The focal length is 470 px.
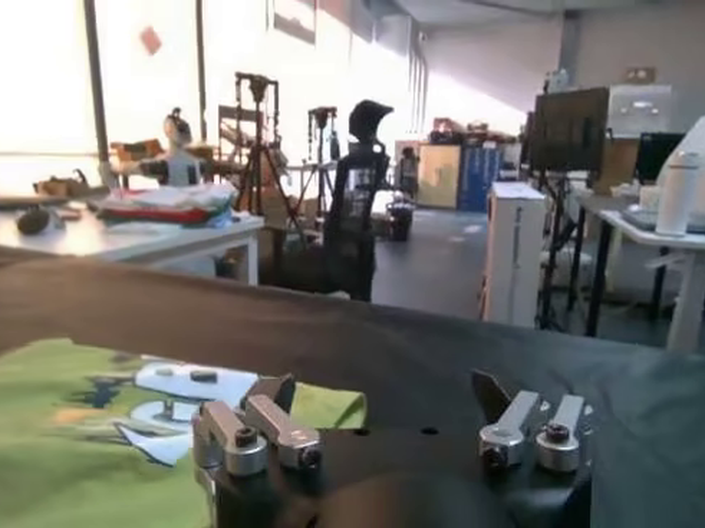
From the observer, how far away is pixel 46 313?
1.793 ft

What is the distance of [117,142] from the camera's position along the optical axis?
13.713ft

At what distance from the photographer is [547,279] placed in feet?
7.32

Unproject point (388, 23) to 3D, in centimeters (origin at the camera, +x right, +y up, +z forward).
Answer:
(54.5, 360.0, 711.0)

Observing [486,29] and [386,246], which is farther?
[486,29]

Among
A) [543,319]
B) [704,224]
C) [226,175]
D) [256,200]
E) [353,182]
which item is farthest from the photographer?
[226,175]

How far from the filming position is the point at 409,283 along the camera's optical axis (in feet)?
11.85

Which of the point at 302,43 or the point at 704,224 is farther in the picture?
the point at 302,43

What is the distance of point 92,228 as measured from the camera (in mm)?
1088

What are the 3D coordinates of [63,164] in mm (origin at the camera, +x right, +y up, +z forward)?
(-2255, 779, 3743)

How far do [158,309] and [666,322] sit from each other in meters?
3.07

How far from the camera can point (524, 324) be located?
3.744 feet

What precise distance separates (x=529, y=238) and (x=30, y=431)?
40.51 inches

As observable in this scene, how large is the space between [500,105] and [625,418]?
7.46m

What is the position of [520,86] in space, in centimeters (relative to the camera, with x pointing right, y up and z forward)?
(249.1, 261.9, 695.4)

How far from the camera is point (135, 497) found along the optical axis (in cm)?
25.2

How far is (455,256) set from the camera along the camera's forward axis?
177.42 inches

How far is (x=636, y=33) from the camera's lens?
6324 millimetres

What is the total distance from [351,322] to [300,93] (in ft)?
22.06

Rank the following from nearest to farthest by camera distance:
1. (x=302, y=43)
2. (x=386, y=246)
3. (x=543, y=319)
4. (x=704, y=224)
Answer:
1. (x=704, y=224)
2. (x=543, y=319)
3. (x=386, y=246)
4. (x=302, y=43)

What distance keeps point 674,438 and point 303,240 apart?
178.6 centimetres

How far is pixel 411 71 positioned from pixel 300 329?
24.292 feet

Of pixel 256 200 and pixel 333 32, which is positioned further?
pixel 333 32
